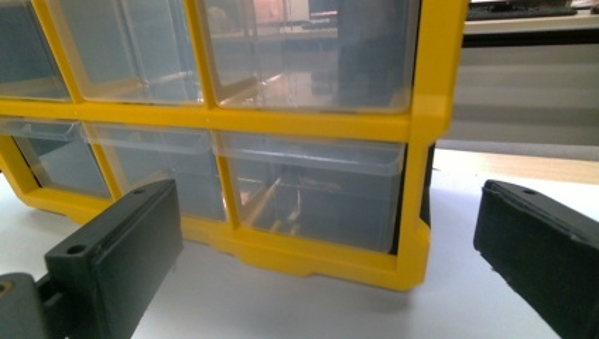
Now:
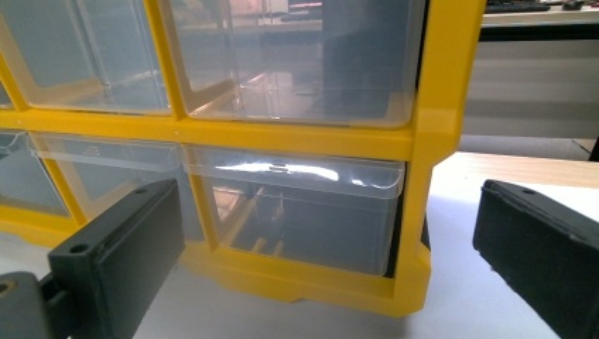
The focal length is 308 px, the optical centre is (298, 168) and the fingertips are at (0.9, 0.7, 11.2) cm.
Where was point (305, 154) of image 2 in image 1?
[318, 138]
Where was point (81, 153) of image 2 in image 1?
[125, 139]
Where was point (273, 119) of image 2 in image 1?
[291, 107]
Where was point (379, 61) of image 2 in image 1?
[382, 58]
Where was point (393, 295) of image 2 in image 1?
[396, 269]
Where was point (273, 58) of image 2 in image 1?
[293, 61]
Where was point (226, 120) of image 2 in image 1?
[251, 109]
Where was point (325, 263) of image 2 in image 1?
[336, 241]
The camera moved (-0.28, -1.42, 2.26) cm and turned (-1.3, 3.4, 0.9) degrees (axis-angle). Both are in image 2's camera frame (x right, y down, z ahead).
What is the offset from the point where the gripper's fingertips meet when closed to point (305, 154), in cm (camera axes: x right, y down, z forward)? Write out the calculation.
Match in image 1: (318, 138)
Lens distortion: small
Corrected for the turn = (318, 138) rotated by (1.3, -3.4, -0.9) degrees = (299, 131)
Shift in y = 131 - 154 = -23 px
Pixels from centre = 131 - 168 = -37 px
Depth = (focal length * move down - pixels from centre * move ahead) / shift = (308 * (-1.42) - (-37) * 2.26) / (-23) = (-437.36 - (-83.62)) / (-23) = -353.74 / (-23) = 15.4 cm
Right of the camera = (x - centre x) * depth / focal length = (305 - 298) * 15.4 / 308 = 0.3 cm
Down from the camera = (y - centre y) * depth / focal length = (154 - 168) * 15.4 / 308 = -0.7 cm
From the fingertips = (right, down, depth) - fingertips = (0.3, -0.7, 15.4) - (0.9, 0.7, 11.2) = (-0.6, -1.4, 4.2) cm
Would the fingertips close on that exact spot? no
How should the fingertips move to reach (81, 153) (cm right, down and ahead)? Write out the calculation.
Match in image 1: (125, 139)
Lens distortion: small
Corrected for the turn = (125, 139) rotated by (1.3, -3.4, -0.9) degrees = (99, 134)
Shift in y = 134 - 153 = -19 px
Pixels from centre = 134 - 168 = -34 px
Depth = (focal length * move down - pixels from centre * move ahead) / shift = (308 * (-1.42) - (-34) * 2.26) / (-19) = (-437.36 - (-76.84)) / (-19) = -360.52 / (-19) = 19.0 cm
Right of the camera: about -13.6 cm
Down from the camera: about -1.0 cm
From the fingertips = (right, down, depth) - fingertips = (-13.6, -1.0, 19.0) - (0.9, 0.7, 11.2) = (-14.5, -1.7, 7.8) cm
Would the fingertips close on that exact spot? no
